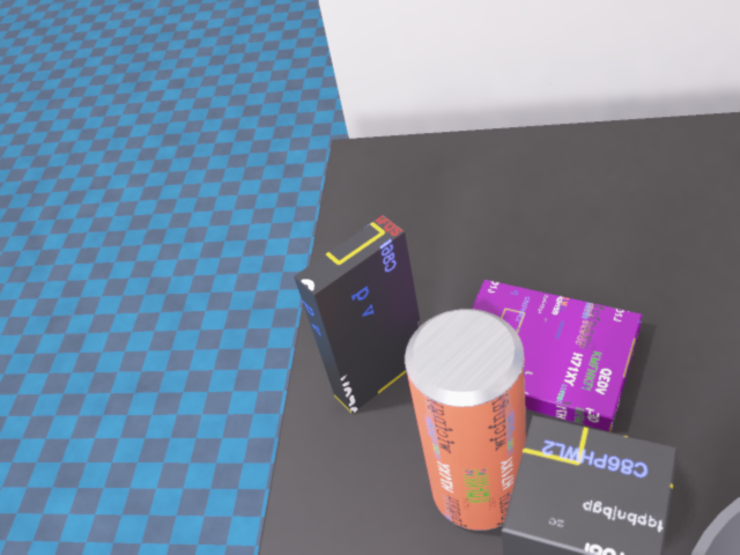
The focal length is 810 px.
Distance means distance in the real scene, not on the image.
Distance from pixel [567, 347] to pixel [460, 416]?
Roughly 16.3 centimetres.
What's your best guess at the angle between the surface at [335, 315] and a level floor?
Roughly 90°.
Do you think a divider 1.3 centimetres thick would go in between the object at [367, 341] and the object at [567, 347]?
Yes.
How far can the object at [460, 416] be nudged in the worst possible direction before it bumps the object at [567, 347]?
Roughly 3.2 centimetres.
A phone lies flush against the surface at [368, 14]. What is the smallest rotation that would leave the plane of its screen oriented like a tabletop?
Roughly 90°.
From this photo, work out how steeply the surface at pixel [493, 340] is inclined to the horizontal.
Roughly 0°.
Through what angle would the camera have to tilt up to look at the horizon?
Roughly 48°.
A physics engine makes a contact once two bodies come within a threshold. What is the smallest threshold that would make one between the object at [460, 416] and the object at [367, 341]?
Roughly 6.3 centimetres.
